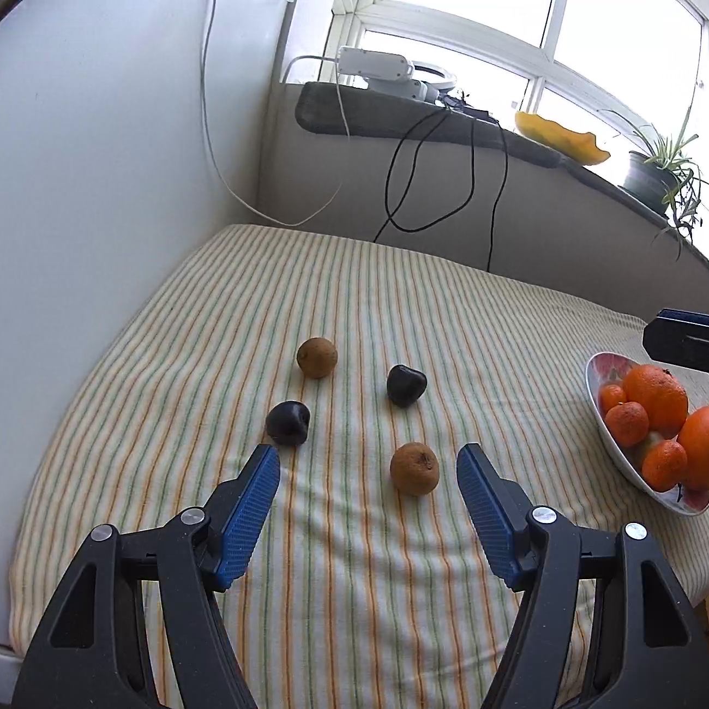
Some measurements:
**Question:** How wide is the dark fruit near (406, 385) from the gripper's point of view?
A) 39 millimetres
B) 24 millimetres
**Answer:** B

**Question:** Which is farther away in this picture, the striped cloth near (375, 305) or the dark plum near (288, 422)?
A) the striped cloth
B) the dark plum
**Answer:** A

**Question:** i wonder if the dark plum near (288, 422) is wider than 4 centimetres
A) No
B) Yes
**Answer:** A

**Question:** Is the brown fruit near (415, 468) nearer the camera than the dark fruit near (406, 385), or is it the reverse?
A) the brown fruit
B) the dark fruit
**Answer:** A

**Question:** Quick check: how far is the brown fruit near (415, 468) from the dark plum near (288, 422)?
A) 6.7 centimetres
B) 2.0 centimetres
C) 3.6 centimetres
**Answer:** A

